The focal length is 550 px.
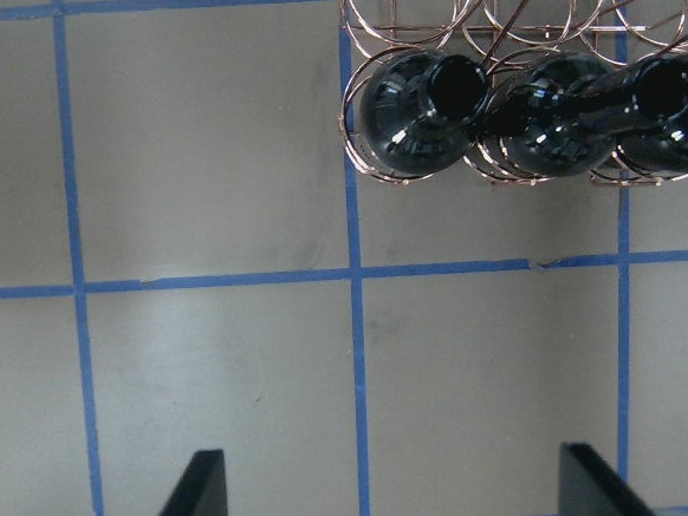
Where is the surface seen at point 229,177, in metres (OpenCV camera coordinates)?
(-0.099, -0.070, 0.475)

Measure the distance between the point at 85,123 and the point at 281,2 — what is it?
197 millimetres

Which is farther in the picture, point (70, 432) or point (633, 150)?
point (70, 432)

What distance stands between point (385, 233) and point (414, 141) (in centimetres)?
18.7

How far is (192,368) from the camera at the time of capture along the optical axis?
1.617 ft

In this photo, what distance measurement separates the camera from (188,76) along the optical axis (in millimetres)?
467

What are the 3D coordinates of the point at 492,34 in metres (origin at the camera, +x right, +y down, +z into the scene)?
(0.126, -0.190, 0.459)

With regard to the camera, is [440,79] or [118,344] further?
[118,344]

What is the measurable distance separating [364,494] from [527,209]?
29.7 centimetres

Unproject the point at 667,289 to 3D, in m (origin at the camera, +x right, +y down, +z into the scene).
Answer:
(0.288, 0.028, 0.482)

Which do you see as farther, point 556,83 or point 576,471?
point 556,83

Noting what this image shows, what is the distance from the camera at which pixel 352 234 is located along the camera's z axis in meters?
0.48

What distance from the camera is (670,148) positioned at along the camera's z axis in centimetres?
31.3

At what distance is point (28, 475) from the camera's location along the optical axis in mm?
505

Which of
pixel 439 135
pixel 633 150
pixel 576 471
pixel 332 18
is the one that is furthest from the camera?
pixel 332 18

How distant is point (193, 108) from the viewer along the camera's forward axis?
1.540ft

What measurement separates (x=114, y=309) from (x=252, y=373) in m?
0.14

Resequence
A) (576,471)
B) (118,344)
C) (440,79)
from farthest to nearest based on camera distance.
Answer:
1. (118,344)
2. (440,79)
3. (576,471)

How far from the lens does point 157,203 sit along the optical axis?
47.8cm

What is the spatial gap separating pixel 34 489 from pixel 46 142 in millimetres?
316

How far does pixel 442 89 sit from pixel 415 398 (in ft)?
1.11

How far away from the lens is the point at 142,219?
480 mm

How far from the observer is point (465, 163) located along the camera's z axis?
47.2 centimetres
